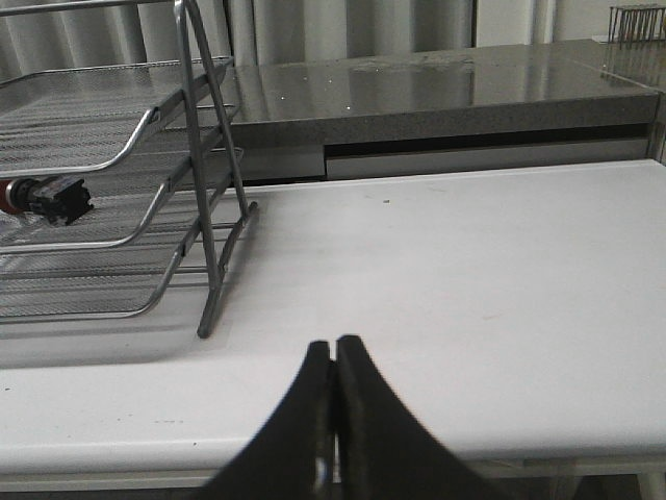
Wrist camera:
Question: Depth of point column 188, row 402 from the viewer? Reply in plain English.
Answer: Point column 188, row 402 is at a depth of 37.5cm.

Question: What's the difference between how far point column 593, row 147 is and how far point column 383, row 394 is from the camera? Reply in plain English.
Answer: Relative to the camera, point column 593, row 147 is deeper than point column 383, row 394 by 63.9cm.

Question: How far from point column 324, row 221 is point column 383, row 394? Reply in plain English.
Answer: A straight line from point column 383, row 394 to point column 324, row 221 would be 54.8cm long.

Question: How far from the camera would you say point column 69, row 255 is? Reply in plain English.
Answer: Point column 69, row 255 lies at roughly 57.5cm from the camera.

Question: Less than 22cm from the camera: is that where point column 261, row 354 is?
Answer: no

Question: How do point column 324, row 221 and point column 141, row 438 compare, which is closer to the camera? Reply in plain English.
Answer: Comparing point column 324, row 221 with point column 141, row 438, the nearer to the camera is point column 141, row 438.

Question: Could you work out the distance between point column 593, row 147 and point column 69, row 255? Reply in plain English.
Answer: Point column 593, row 147 and point column 69, row 255 sit about 69.4cm from each other.

